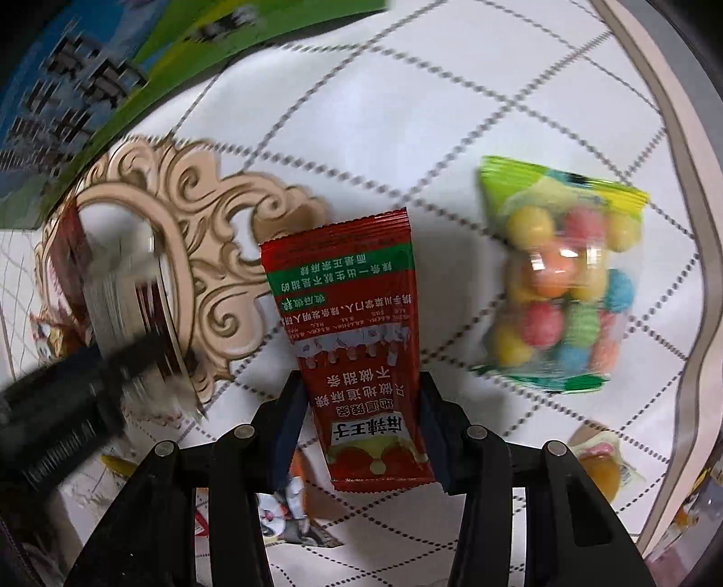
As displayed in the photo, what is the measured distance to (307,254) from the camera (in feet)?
0.278

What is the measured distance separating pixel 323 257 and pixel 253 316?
0.165 feet

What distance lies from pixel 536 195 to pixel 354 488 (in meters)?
0.140

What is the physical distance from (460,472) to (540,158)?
103 mm

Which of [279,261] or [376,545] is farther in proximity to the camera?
[376,545]

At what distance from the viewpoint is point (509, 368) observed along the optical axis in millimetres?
93

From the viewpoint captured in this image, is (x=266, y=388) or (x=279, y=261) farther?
(x=266, y=388)

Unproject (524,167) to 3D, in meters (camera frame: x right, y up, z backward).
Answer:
(0.057, 0.045, -0.079)

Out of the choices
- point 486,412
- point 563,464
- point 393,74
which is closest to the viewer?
point 563,464

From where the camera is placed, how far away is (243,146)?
0.314ft

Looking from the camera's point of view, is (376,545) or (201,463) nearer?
(201,463)

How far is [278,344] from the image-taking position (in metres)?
0.116

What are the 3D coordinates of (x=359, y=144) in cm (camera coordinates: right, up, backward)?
(-0.1, 5.3, -8.9)

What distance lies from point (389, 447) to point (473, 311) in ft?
0.208

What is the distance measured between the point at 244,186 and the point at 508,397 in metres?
0.137

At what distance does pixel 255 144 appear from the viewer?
0.095 metres

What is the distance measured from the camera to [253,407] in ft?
0.424

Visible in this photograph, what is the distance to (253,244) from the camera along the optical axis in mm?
104

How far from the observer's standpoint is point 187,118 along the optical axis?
99 mm

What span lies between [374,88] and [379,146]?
25 millimetres

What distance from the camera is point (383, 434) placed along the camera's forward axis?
101mm

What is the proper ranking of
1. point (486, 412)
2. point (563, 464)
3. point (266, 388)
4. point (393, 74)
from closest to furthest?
point (563, 464)
point (393, 74)
point (486, 412)
point (266, 388)

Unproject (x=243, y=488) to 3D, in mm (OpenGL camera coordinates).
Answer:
(-26, -43, -47)
